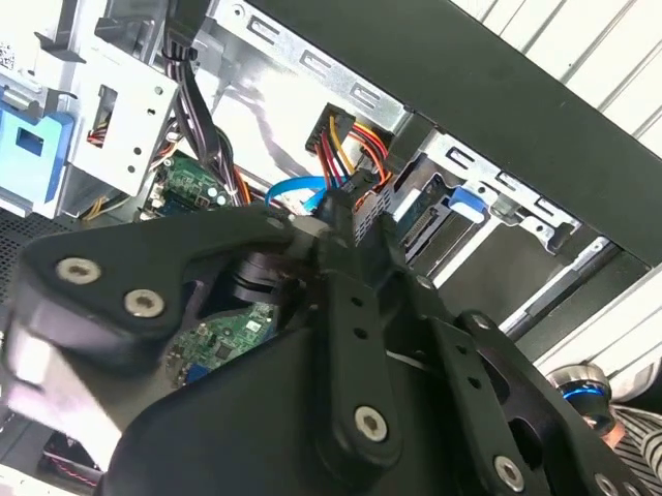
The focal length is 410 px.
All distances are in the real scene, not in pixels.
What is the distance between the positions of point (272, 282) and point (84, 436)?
5.3 centimetres

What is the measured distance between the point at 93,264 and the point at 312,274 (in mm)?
51

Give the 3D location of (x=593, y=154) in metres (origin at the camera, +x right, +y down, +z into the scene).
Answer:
(0.104, -0.036, 0.160)

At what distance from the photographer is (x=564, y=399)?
0.097m

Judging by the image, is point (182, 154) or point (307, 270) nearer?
point (307, 270)

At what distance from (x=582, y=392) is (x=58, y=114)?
50.9cm

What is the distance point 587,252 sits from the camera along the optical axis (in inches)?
7.40

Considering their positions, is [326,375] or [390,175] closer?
[326,375]

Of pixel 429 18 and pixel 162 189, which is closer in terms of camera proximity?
pixel 429 18

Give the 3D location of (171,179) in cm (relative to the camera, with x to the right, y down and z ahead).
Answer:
(-13.4, -5.7, 34.9)

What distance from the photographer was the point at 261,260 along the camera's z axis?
0.103 metres

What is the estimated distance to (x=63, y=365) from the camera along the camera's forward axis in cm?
6.4

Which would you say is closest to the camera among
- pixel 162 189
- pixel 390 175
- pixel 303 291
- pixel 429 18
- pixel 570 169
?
pixel 303 291

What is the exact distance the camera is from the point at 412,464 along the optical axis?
0.068 meters

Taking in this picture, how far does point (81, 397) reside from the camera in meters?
0.063

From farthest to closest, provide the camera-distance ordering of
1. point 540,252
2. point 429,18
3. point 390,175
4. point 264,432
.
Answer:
point 390,175 > point 540,252 > point 429,18 > point 264,432

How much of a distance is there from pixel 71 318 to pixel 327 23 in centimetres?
12.8

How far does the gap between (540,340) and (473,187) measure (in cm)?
9.0

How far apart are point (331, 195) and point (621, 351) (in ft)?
1.461

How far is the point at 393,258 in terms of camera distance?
130 millimetres

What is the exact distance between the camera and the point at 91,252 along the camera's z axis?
7.2 centimetres

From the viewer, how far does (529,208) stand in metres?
0.179

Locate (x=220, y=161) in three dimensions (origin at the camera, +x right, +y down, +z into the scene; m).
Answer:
(-0.071, -0.056, 0.271)
